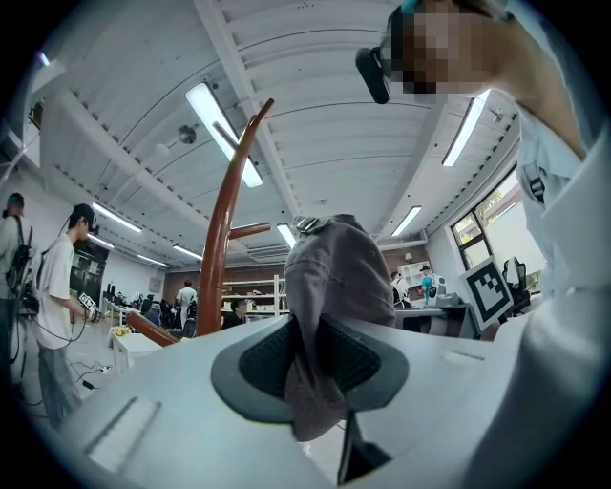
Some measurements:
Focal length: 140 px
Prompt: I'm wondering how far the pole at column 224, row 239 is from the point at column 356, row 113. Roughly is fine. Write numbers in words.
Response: one hundred eighty-six centimetres

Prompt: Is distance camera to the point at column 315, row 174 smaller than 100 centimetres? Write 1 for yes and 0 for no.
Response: 0

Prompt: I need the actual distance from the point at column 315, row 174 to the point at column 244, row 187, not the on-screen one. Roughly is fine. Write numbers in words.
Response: one hundred fifteen centimetres

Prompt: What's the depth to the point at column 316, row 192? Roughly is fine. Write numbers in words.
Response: two hundred forty centimetres

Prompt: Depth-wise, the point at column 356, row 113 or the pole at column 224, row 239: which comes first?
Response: the pole at column 224, row 239

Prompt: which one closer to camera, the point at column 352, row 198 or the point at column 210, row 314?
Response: the point at column 210, row 314

